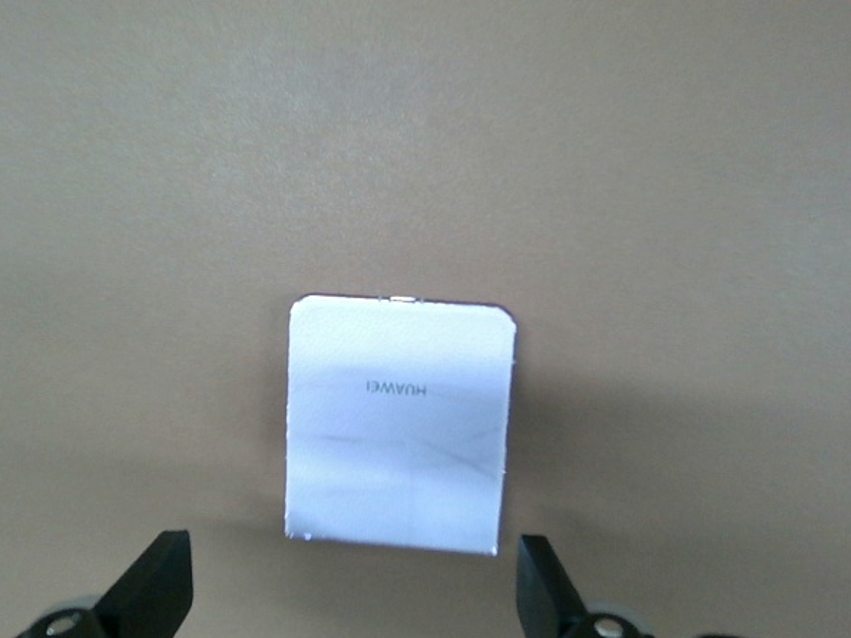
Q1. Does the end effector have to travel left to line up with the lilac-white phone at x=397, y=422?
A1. no

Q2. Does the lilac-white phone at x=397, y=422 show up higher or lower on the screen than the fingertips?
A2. higher

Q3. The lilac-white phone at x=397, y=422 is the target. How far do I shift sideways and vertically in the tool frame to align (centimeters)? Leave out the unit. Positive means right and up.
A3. (1.1, 3.2)

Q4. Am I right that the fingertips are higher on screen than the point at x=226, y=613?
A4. yes

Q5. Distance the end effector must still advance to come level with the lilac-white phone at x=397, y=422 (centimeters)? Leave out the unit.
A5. 2.6

